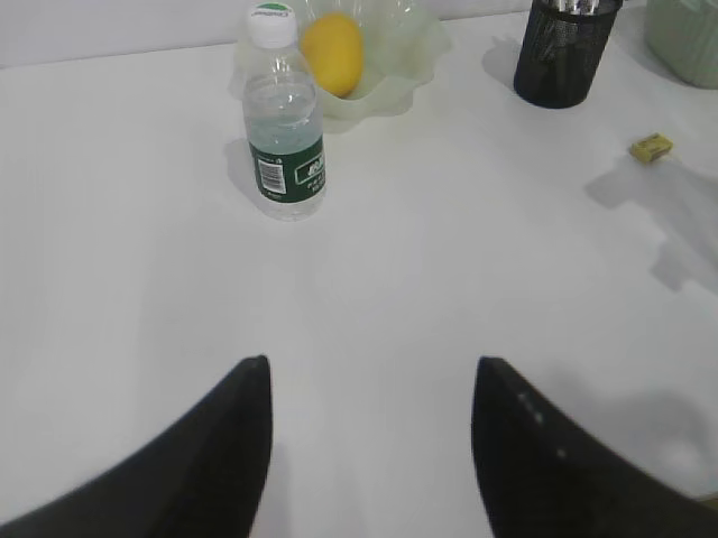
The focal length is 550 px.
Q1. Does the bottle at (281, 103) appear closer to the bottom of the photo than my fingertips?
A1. No.

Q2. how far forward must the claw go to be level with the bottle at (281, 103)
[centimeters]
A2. 30.6 centimeters more.

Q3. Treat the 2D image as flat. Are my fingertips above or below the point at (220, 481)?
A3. The fingertips appear above the point at (220, 481) in the 2D image.

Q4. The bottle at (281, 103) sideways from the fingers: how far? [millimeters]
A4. Just about 61 millimeters to the left.

